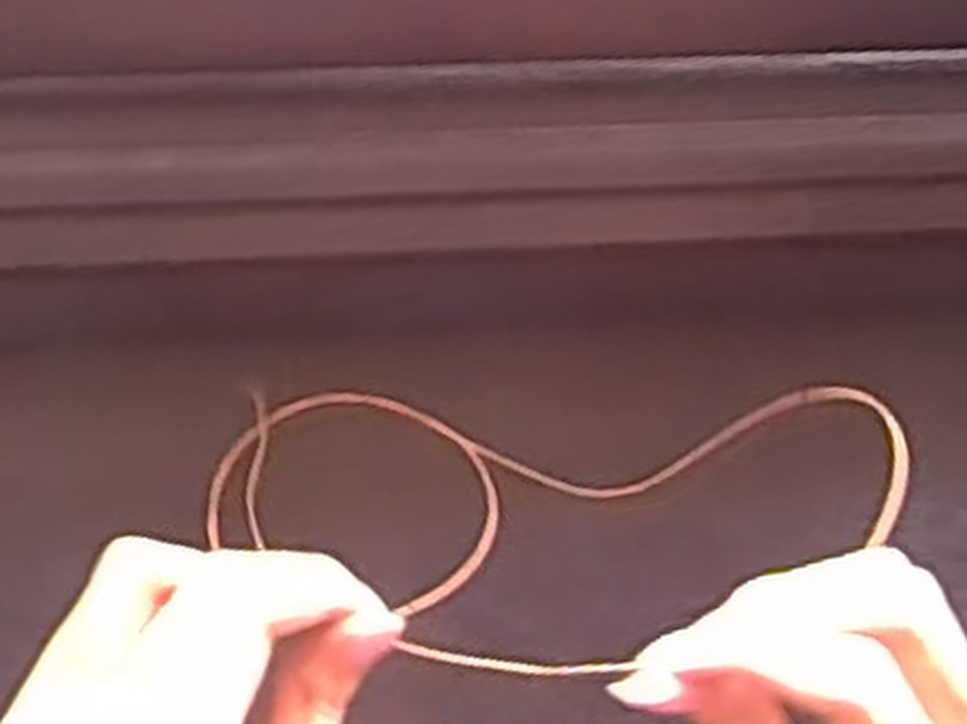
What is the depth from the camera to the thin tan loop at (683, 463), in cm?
39.4
